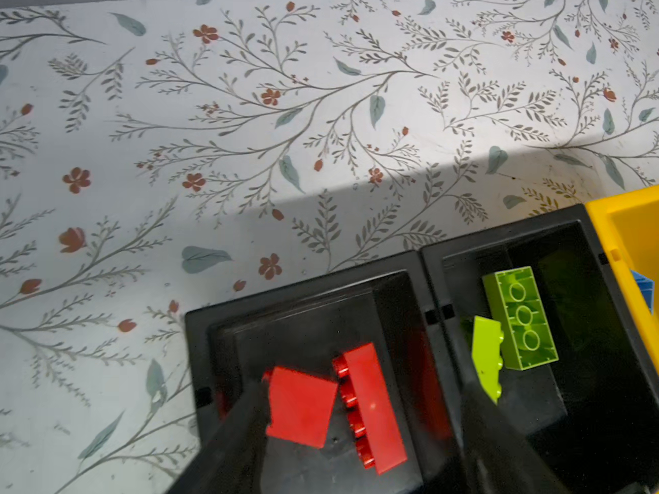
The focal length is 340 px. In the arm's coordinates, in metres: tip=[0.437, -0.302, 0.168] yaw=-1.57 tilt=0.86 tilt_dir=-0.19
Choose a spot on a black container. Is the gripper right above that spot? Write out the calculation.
Black container: at (196, 352)
Spot straight below the gripper: (320, 375)
Error right in the image: about -0.060 m
Error up in the image: about 0.013 m
Image right, in the arm's axes = (cos(yaw), sin(yaw)) = (cos(-1.57), sin(-1.57)) = (0.001, -1.000)
Image up, in the arm's axes = (-sin(yaw), cos(yaw)) = (1.000, 0.001)
Move = error right * image right + error up * image up = -0.060 * (0.001, -1.000) + 0.013 * (1.000, 0.001) = (0.013, 0.060) m
Goal = tip + move = (0.437, -0.302) + (0.013, 0.060) = (0.450, -0.242) m
Distance to move = sqrt(0.013^2 + 0.060^2) = 0.061 m
Lined up (within 0.02 m)? 0.061 >= 0.02, so no
